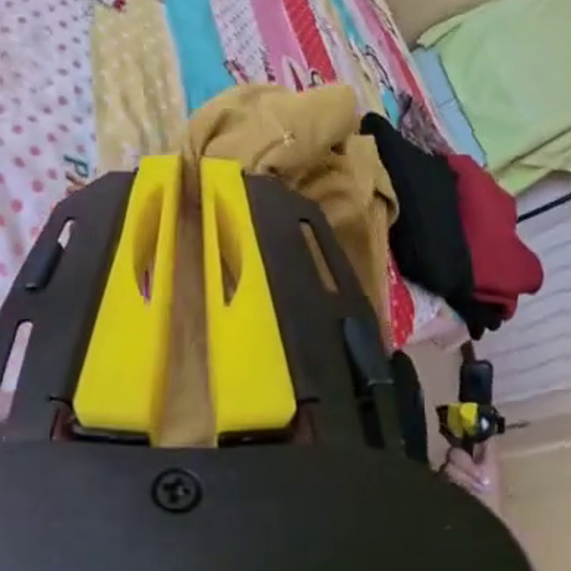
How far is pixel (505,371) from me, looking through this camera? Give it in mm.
2629 millimetres, roughly.

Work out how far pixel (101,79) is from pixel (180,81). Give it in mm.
Somewhere around 112 millimetres.

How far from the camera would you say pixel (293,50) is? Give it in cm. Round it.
Close to 68 centimetres.

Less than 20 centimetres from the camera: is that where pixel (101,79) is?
no

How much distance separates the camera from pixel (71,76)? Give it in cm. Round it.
Somewhere near 29 centimetres.

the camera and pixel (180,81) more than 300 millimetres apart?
yes

